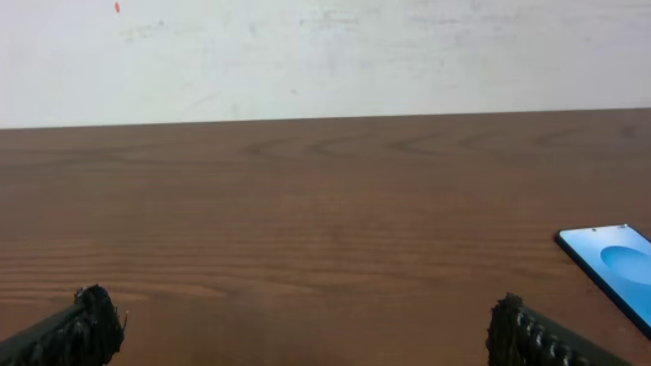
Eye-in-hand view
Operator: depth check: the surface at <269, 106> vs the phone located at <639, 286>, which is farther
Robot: the surface at <269, 106>
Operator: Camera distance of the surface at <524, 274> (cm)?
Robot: 34.0 cm
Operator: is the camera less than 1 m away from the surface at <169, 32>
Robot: yes
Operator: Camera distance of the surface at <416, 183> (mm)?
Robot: 458 mm
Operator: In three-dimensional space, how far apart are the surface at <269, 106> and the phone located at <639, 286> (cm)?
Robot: 46.8 cm
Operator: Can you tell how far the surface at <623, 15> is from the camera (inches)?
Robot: 23.1 in
